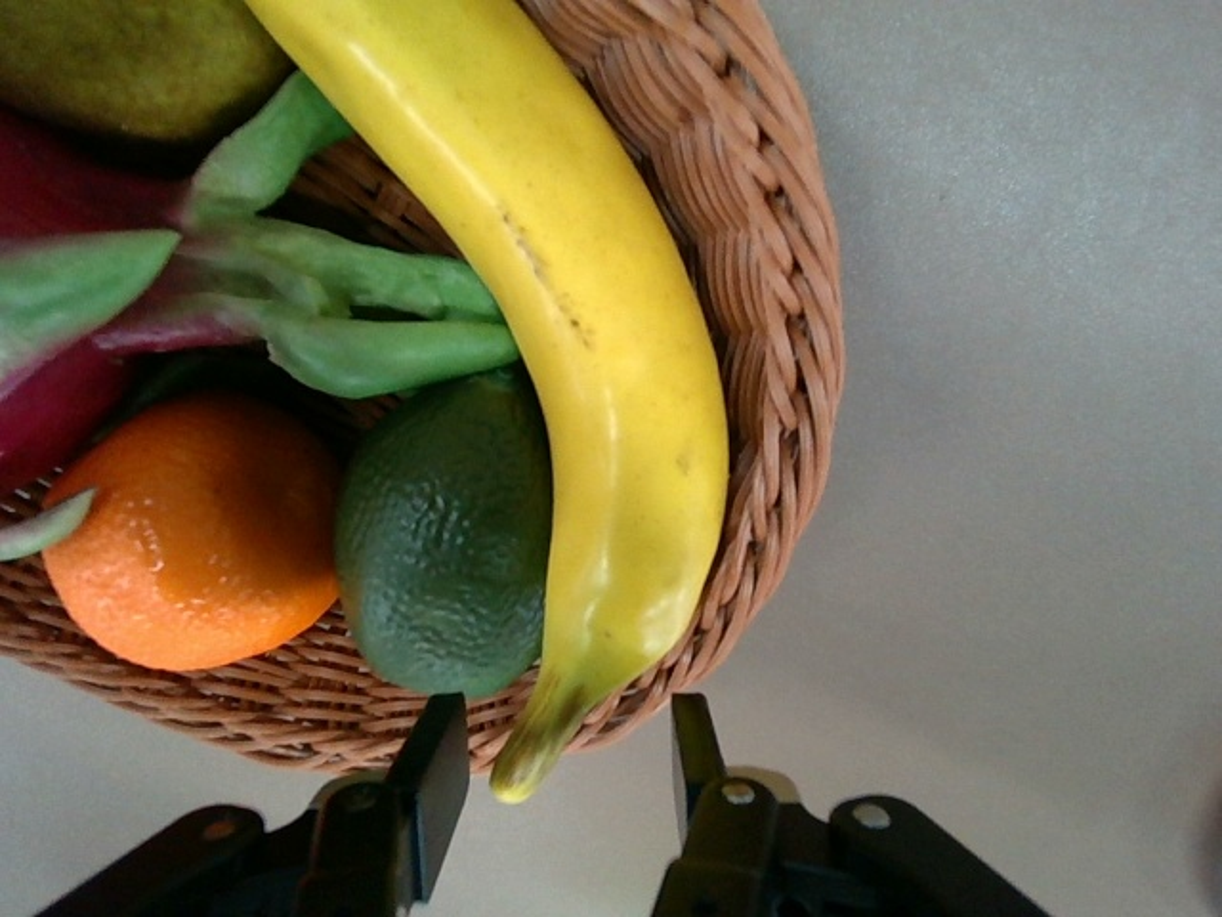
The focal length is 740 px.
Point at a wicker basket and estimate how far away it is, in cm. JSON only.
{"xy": [690, 77], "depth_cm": 12.3}
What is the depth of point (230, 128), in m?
0.153
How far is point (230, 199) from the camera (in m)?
0.152
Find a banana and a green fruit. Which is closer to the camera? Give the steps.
Banana: pixel (455, 90), depth ≈ 13.1 cm
Green fruit: pixel (443, 526), depth ≈ 16.2 cm
Comparison: 13.1 < 16.2
Closer to the camera: banana
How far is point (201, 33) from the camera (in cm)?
13.9
